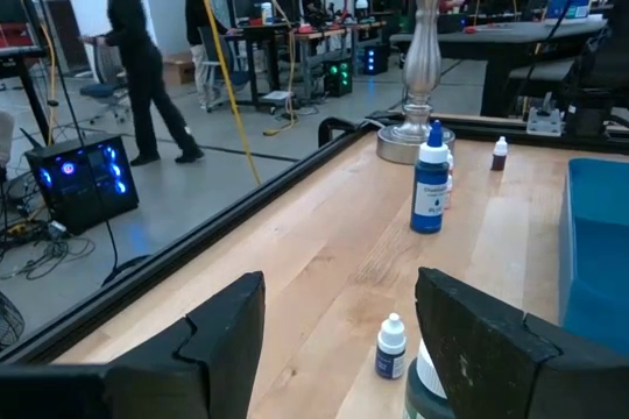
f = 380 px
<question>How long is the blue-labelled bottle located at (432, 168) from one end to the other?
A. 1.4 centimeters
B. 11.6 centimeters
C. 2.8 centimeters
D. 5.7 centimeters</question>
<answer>B</answer>
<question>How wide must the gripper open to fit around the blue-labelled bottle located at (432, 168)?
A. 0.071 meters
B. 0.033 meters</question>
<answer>B</answer>
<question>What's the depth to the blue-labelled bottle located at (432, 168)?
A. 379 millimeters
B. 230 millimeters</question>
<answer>A</answer>
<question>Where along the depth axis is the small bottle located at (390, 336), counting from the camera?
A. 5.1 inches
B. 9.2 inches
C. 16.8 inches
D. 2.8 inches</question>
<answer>B</answer>
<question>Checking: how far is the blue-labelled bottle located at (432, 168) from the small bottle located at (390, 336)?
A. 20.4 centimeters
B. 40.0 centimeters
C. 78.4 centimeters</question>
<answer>A</answer>
